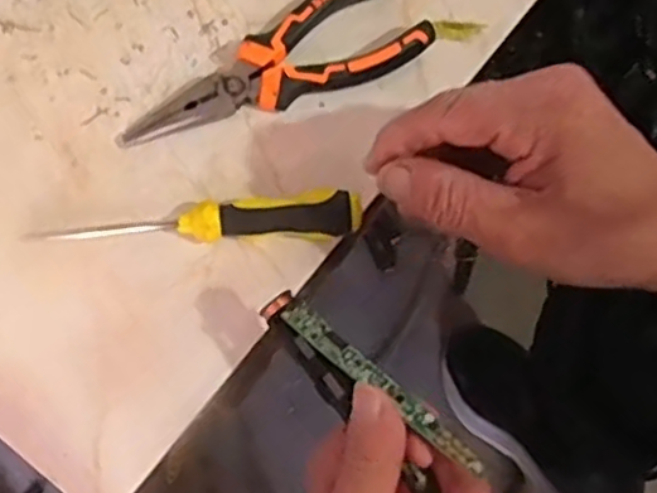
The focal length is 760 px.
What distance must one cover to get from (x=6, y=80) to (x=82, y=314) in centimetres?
12.7

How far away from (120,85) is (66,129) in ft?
0.117

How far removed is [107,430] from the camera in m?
0.337

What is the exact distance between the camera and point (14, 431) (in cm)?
32.9

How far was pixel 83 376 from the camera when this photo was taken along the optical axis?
34.1 centimetres

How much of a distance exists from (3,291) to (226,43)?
0.553 ft

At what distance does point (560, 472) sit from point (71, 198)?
499 mm

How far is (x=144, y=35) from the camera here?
0.390 metres

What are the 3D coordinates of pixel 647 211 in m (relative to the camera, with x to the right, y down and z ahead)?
(0.113, -0.012, 0.291)

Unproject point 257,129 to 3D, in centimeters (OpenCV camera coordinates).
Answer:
(-3.7, -5.8, 38.7)

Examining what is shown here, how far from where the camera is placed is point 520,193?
30.0cm

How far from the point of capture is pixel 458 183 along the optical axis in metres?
0.304

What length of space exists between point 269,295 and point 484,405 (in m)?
0.439

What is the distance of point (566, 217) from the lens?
0.294 meters

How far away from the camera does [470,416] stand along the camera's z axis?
2.521ft

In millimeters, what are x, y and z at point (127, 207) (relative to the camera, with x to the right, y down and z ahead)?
(-98, -18, 362)

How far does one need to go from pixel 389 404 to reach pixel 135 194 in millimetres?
161

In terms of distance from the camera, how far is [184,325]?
1.153ft
